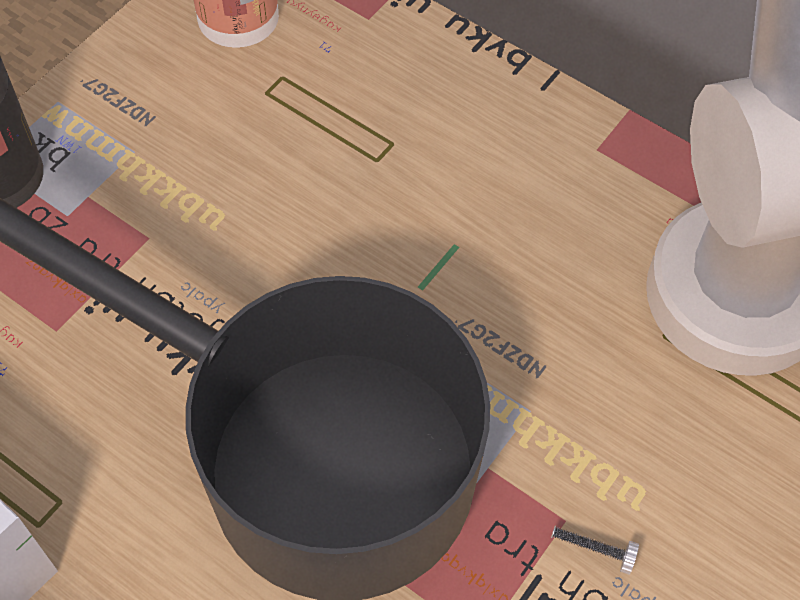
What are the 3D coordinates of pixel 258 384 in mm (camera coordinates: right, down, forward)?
(-91, 54, 801)

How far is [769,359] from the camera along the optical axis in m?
0.792

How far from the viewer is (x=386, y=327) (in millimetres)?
775

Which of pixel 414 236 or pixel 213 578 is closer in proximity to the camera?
pixel 213 578

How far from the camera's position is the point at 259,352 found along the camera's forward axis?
773 mm

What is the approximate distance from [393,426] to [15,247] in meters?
0.254

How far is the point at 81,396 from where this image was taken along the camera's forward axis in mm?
802

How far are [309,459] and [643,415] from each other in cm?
21.5

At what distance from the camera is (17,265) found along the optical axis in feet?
2.791

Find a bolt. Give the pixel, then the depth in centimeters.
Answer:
[601,548], 74.3 centimeters

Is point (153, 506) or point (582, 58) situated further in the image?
point (582, 58)

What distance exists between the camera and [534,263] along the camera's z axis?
0.856 meters

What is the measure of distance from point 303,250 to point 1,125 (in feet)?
0.700

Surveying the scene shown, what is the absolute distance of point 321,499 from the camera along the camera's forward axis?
2.510 feet

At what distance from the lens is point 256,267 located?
0.852 meters

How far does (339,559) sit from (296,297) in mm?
164

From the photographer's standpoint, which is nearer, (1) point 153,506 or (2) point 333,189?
(1) point 153,506

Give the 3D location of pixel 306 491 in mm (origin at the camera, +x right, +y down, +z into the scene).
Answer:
(-57, 118, 768)
